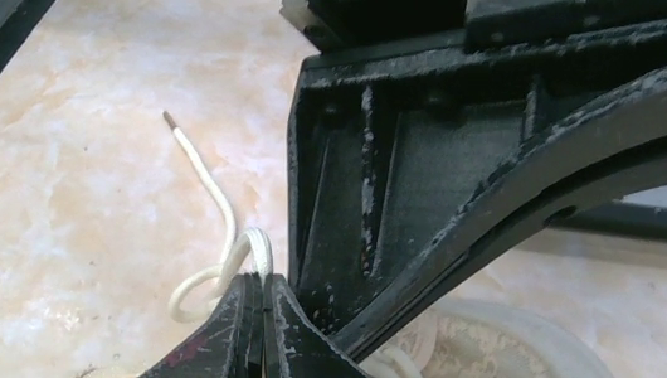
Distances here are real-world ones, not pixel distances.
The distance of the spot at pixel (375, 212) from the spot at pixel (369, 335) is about 3.1 centimetres.
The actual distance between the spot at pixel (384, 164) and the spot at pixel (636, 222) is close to 22.4 centimetres.
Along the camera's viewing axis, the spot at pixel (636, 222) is 30.9 centimetres out.
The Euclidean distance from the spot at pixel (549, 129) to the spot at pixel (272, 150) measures 23.1 centimetres.
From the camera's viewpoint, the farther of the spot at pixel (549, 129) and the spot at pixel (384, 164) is the spot at pixel (384, 164).
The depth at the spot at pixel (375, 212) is 14.1 centimetres.
